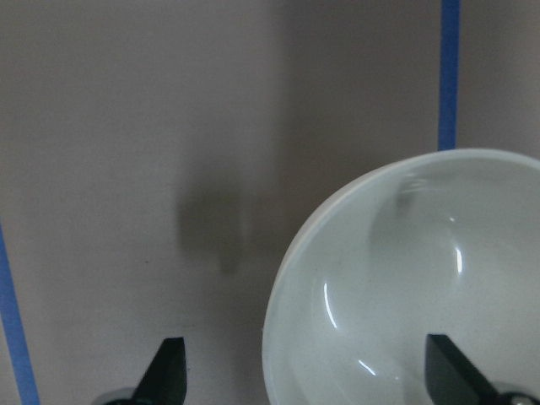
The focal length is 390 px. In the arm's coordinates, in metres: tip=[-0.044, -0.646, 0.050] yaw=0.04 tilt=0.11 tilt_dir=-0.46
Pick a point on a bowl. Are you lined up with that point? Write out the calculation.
Bowl: at (424, 248)
Going straight down, the gripper lands at: (286, 294)
Offset right in the image ≈ 0.076 m
Offset up in the image ≈ 0.022 m
Image right, in the arm's axes = (cos(yaw), sin(yaw)) = (cos(0.04), sin(0.04)) = (0.999, 0.040)
Image up, in the arm's axes = (-sin(yaw), cos(yaw)) = (-0.040, 0.999)
Move = offset right * image right + offset up * image up = 0.076 * (0.999, 0.040) + 0.022 * (-0.040, 0.999) = (0.075, 0.025) m
Target = tip + move = (-0.044, -0.646) + (0.075, 0.025) = (0.031, -0.621) m
Distance to move = sqrt(0.075^2 + 0.025^2) = 0.079 m
Lined up (within 0.02 m)? 0.079 >= 0.02, so no
